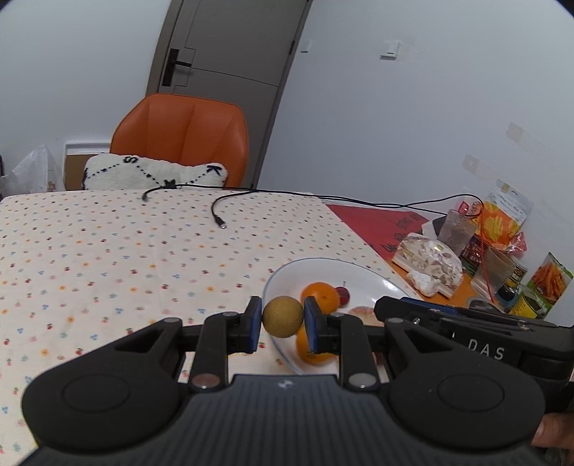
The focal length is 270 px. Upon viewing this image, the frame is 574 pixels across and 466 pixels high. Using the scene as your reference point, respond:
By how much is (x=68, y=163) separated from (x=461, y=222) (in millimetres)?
1793

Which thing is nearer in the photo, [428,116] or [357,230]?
[357,230]

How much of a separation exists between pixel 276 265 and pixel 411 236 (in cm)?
27.6

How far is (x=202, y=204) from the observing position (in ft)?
1.531

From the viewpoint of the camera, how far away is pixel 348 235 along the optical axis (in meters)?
0.523

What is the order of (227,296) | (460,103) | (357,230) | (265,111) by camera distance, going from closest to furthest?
(227,296), (357,230), (460,103), (265,111)

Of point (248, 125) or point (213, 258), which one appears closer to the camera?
point (213, 258)

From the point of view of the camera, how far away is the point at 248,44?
133.7 centimetres

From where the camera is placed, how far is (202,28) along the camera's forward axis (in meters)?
1.146

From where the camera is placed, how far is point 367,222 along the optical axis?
631 mm

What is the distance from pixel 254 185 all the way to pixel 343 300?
1.737m

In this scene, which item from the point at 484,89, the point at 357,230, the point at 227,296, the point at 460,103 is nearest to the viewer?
the point at 227,296

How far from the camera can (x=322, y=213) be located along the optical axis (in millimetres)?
583

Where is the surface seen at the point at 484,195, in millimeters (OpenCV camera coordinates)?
(641, -144, 677)

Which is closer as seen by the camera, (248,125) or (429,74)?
(429,74)

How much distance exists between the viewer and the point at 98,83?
104.4cm

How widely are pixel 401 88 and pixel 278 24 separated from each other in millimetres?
1030

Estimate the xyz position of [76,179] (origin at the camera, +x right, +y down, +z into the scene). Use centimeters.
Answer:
(-122.1, -35.4, 118.0)

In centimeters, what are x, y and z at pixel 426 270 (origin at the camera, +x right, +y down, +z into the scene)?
(25.7, 5.6, 44.0)

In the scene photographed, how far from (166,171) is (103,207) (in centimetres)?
41.5

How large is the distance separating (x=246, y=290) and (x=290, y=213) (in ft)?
0.833

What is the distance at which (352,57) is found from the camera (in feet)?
3.598

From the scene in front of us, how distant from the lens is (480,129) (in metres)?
0.655
